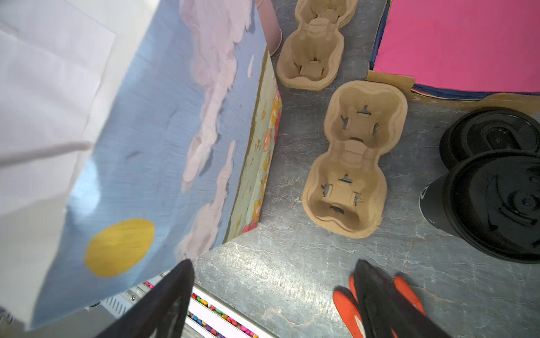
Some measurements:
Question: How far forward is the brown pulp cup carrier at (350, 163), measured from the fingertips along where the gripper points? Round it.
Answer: 18 centimetres ahead.

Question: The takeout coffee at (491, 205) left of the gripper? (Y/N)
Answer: N.

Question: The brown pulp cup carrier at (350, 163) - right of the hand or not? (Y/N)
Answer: Y.

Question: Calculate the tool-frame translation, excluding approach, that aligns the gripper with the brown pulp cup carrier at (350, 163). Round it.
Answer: It's 11 centimetres to the right and 4 centimetres down in the gripper's frame.

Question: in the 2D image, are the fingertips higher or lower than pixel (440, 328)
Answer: The fingertips are higher in the 2D image.

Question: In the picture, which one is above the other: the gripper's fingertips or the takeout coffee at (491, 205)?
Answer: In the picture, the takeout coffee at (491, 205) is above the gripper's fingertips.

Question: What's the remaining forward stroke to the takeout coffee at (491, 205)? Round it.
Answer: That'd be 6 centimetres.

